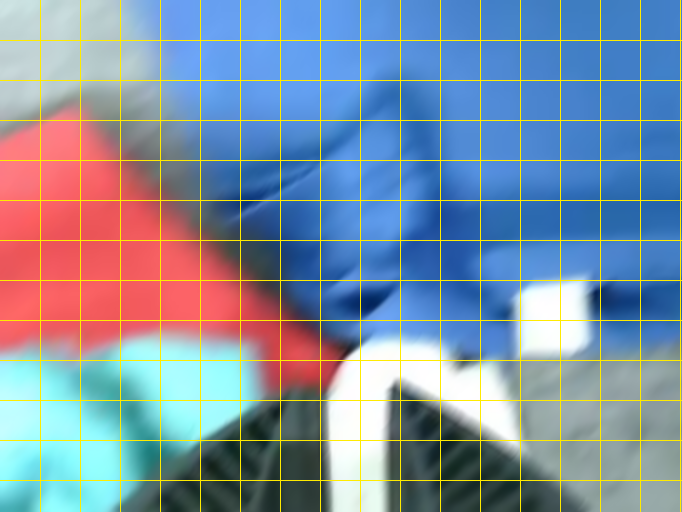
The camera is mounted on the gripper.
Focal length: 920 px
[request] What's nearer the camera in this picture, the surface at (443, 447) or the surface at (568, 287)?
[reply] The surface at (443, 447)
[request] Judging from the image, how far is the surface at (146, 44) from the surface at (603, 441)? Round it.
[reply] 0.17m
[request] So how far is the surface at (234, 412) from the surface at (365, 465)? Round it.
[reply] 0.06m
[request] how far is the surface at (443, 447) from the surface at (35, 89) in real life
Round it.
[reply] 0.19m
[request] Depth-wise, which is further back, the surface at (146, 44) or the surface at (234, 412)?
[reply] The surface at (146, 44)
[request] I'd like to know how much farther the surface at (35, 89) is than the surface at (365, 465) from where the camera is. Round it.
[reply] 0.04m
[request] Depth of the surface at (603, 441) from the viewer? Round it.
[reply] 0.25m
